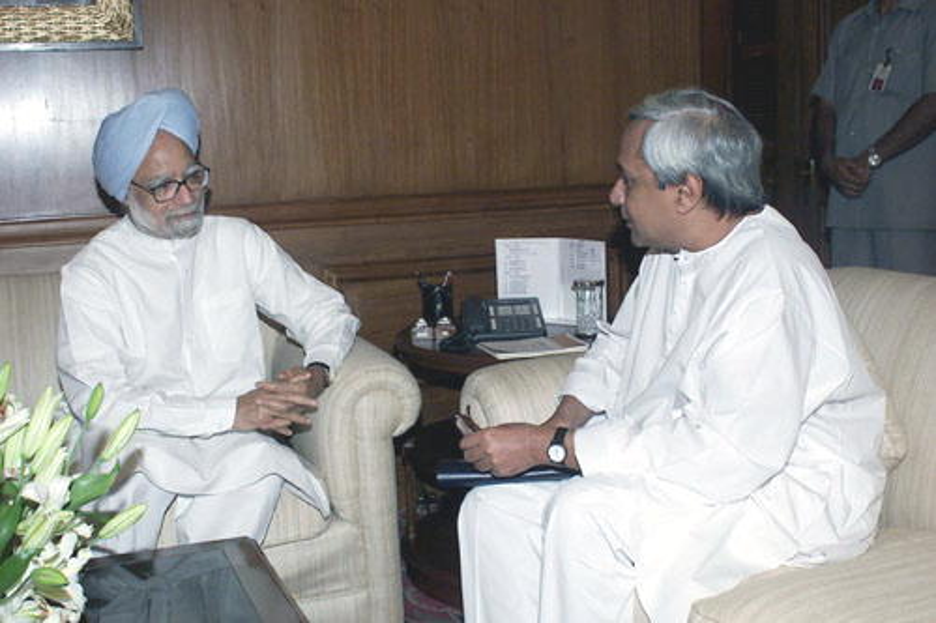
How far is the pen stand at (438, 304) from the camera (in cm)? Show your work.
Opposite edges: (433, 282), (433, 326)
Real span parallel to the image plane ≈ 14.9 cm
Span in pixels = 326 - 282 = 44 px
Focal length ≈ 1070 px
Depth = focal length · real span / span in pixels = 1070 · 14.9 / 44 = 362.3 cm
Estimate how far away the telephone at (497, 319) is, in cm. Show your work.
Opposite edges: (459, 320), (544, 320)
Real span parallel to the image plane ≈ 27.4 cm
Span in pixels = 544 - 459 = 85 px
Depth = focal length · real span / span in pixels = 1070 · 27.4 / 85 = 344.9 cm
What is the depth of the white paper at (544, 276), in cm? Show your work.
Opposite edges: (495, 279), (606, 279)
Real span parallel to the image plane ≈ 37.9 cm
Span in pixels = 606 - 495 = 111 px
Depth = focal length · real span / span in pixels = 1070 · 37.9 / 111 = 365.3 cm
